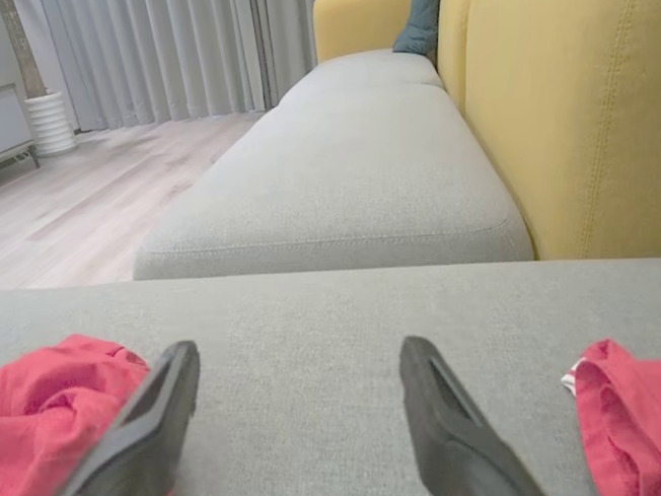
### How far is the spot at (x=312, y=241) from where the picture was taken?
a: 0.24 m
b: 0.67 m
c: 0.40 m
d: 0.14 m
b

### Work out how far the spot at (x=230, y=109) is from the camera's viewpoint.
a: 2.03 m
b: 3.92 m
b

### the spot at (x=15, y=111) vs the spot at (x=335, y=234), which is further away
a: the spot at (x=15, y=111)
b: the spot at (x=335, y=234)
a

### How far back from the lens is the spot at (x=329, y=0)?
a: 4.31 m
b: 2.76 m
b

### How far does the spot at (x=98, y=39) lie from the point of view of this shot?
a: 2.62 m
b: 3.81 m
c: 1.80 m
b

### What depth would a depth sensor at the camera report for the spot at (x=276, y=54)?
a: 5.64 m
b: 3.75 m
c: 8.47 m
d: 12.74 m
b

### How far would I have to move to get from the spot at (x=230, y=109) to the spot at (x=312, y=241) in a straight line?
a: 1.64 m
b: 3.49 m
b

